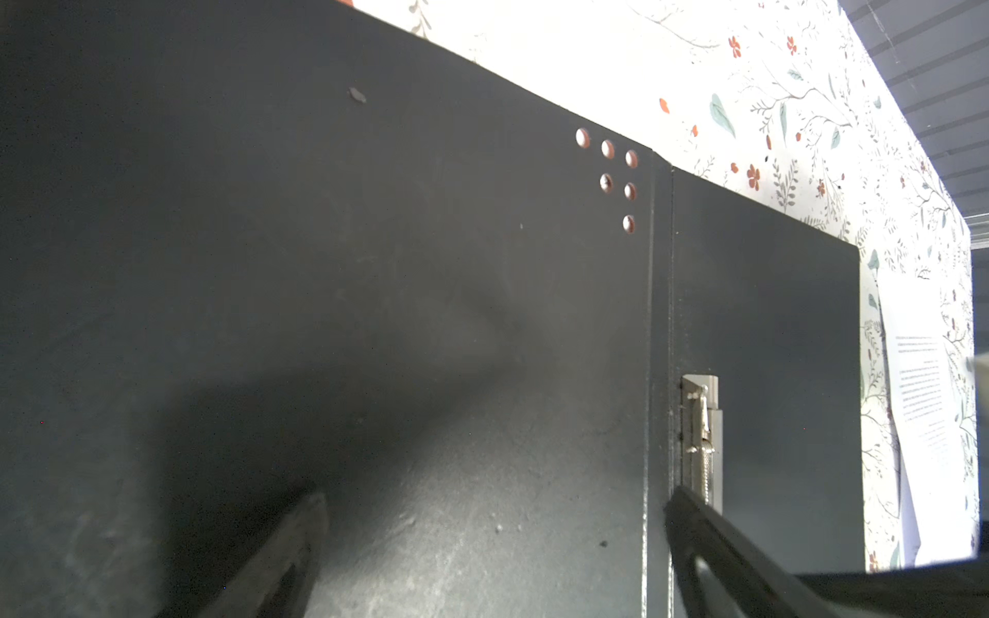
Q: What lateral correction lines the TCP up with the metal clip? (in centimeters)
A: Right 11.1cm
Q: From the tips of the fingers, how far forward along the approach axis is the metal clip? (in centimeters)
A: Approx. 8.2cm
